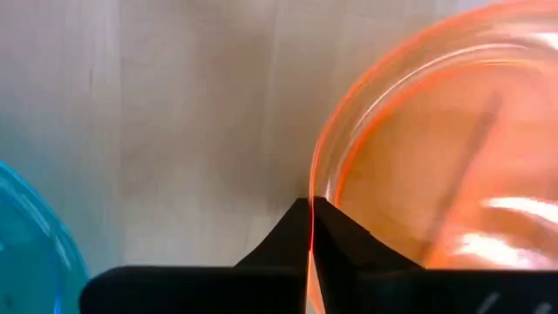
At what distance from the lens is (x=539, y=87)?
0.342 feet

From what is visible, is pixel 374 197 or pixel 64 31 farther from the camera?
pixel 374 197

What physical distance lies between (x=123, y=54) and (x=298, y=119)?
5.7 centimetres

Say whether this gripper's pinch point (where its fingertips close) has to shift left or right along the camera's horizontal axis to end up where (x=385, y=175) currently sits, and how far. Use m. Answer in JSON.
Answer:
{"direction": "right", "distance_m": 0.030}

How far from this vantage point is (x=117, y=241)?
100mm

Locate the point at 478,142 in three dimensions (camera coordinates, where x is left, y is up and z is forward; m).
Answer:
(-0.076, 0.007, 0.107)

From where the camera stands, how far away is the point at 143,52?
0.271 ft

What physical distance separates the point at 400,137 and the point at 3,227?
0.444ft

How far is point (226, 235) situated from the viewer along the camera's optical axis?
0.108 meters

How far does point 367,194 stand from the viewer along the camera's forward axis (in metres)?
0.110

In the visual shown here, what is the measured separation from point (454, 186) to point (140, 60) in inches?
4.77

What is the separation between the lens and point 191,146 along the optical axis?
9.4 cm

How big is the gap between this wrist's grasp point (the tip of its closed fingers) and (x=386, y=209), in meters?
0.032

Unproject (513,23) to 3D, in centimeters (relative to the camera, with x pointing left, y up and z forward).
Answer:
(-8.0, 4.7, 9.7)

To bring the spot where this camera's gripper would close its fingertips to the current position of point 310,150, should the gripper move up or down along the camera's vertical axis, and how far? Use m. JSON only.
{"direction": "up", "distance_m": 0.022}

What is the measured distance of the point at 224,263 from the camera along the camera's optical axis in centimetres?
11.1

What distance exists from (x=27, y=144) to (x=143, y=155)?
0.033 metres

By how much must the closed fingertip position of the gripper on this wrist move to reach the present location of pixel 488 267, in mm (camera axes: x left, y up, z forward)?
(-81, -28, 13)

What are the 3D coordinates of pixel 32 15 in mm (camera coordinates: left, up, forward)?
(67, 39, 75)

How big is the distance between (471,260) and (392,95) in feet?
0.269

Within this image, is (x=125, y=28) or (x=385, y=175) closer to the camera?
(x=125, y=28)

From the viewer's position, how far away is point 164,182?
97mm

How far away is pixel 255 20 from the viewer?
3.35 inches

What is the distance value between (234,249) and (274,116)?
0.054 metres
